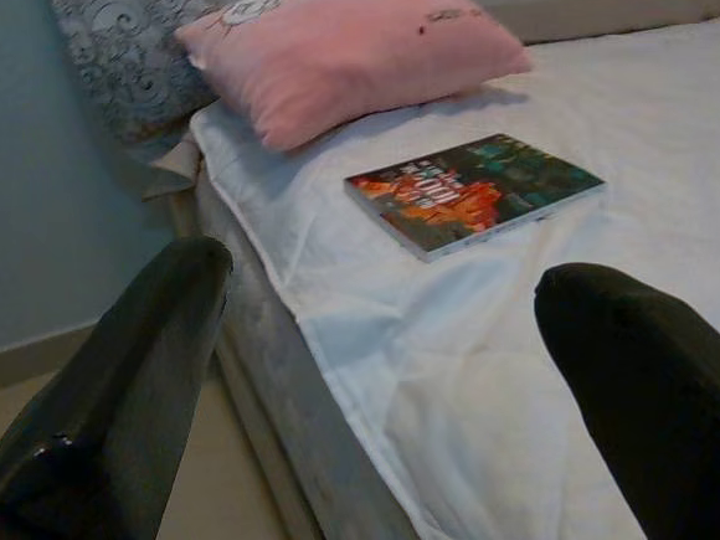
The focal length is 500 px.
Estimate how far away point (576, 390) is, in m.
0.092
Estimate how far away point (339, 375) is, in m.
0.342
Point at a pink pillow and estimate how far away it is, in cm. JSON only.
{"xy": [313, 56], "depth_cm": 51.3}
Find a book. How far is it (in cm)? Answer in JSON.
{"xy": [446, 199], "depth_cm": 43.8}
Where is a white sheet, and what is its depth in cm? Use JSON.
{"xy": [446, 384], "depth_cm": 30.8}
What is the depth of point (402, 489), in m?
0.291
